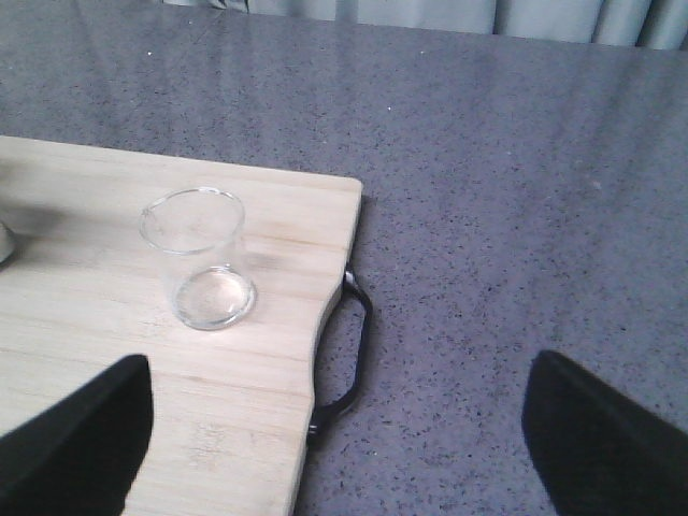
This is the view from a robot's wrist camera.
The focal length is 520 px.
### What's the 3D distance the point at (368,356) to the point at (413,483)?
~7.1 cm

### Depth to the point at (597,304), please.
~32.2 cm

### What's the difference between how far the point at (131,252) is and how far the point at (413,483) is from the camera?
~8.2 cm

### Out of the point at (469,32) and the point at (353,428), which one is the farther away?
the point at (469,32)

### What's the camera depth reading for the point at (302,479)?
~24.3 cm

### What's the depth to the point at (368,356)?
~29.2 cm

